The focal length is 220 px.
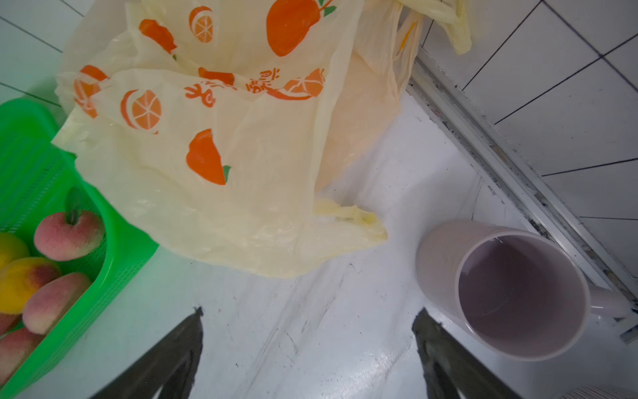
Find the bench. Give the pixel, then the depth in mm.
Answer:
(346, 328), 271 mm

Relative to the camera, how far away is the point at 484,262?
24.2 centimetres

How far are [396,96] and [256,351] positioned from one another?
1.097 ft

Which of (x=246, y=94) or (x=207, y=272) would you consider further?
(x=207, y=272)

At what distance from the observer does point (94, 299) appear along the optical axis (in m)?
0.24

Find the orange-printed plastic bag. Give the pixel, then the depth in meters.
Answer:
(241, 193), 0.172 meters

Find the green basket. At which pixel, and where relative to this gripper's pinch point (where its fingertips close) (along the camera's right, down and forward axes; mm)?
[117,262], offset (-210, 13, 146)

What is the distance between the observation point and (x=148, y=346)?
32.4 centimetres

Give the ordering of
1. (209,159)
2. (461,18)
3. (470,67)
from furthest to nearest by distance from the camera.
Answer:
(470,67)
(461,18)
(209,159)

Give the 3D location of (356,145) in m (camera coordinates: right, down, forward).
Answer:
(0.049, -0.054, 0.241)

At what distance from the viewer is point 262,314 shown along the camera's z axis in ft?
0.96

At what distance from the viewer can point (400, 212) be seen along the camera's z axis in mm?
268

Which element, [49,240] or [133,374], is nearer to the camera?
[133,374]

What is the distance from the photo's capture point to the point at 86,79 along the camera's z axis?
21.5cm

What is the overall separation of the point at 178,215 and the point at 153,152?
0.06 meters

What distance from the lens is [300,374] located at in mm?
278

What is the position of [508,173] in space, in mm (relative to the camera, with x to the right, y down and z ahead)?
(229, -27, 256)

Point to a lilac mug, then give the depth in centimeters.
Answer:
(442, 262), 19.8 centimeters

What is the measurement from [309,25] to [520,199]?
287mm

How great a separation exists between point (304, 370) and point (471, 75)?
0.38 m

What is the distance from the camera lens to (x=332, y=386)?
26.9 centimetres
